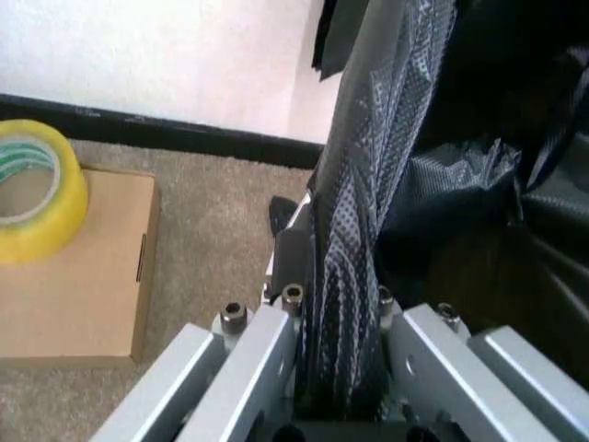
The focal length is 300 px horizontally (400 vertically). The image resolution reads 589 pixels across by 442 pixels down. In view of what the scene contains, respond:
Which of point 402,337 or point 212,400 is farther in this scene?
point 402,337

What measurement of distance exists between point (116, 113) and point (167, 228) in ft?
0.486

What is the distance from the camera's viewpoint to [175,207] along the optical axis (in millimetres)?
465

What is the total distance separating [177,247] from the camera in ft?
1.461

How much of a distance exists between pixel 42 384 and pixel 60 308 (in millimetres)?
71

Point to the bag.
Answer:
[359, 212]

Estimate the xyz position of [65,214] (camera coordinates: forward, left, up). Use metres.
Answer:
(0.339, 0.260, 0.008)

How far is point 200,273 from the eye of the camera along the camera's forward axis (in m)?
0.441

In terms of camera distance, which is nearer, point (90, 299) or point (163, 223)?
point (90, 299)

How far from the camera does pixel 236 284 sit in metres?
0.450

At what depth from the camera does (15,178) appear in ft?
1.177

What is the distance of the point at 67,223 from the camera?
34.4 centimetres

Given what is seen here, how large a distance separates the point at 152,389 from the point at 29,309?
361 mm

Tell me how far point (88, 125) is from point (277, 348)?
49.1 centimetres

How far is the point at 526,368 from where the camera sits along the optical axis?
0.220ft

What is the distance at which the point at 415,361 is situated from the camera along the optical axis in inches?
3.03

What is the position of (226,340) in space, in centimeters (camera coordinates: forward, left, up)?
(8.7, 1.9, -2.6)

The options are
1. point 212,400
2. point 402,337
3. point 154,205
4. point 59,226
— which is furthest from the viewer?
point 154,205
